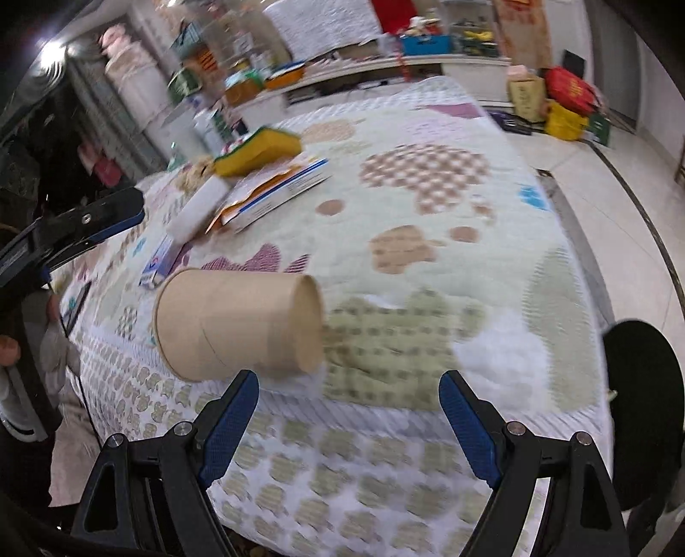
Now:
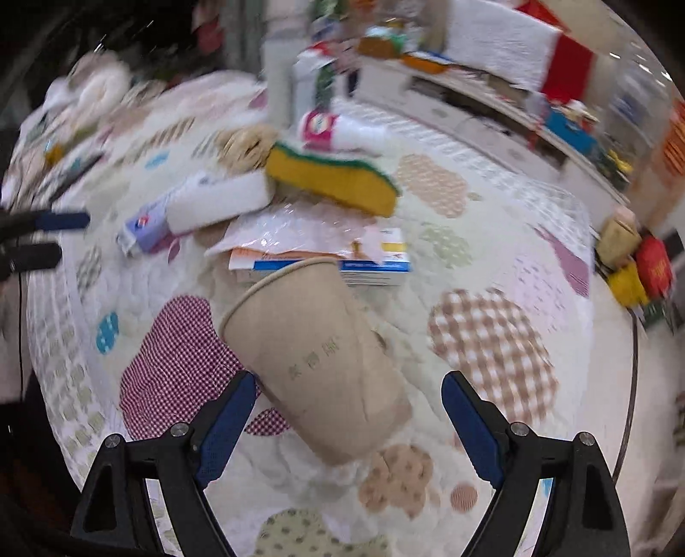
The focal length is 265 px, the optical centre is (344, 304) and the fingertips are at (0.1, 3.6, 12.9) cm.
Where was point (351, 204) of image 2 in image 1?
[274, 154]
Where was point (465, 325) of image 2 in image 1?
[386, 166]
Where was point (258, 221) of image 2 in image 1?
[228, 198]
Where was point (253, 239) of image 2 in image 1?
[231, 203]
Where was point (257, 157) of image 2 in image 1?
[208, 172]
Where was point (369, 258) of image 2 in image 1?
[301, 167]
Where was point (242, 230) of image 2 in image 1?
[222, 206]
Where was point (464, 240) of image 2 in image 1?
[362, 140]
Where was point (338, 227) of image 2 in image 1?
[275, 169]
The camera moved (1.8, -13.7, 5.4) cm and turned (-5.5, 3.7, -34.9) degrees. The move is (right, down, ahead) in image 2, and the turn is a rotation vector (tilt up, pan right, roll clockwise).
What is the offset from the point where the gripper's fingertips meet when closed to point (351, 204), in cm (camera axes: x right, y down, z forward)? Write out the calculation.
Match in image 1: (274, 154)
Lens distortion: too large to triangulate
Estimated depth ≈ 16.7 cm
Right of the camera ≈ 0.5 cm
Down from the camera ≈ -6.7 cm
From the fingertips = (right, down, depth) - fingertips = (0.5, -6.7, 16.7) - (0.1, 3.6, 12.9) = (0.4, -10.3, 3.8) cm
Is that point where the fingertips would close? no
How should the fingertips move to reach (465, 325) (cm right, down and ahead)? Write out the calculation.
Match in image 1: (386, 166)
Lens distortion: too large to triangulate
Estimated depth ≈ 18.8 cm
Right of the camera ≈ 9.3 cm
Down from the camera ≈ 1.6 cm
From the fingertips = (right, down, depth) - fingertips = (9.3, 1.6, 18.8) - (0.1, 3.6, 12.9) = (9.2, -2.0, 5.9) cm
Is that point where the fingertips would close? no
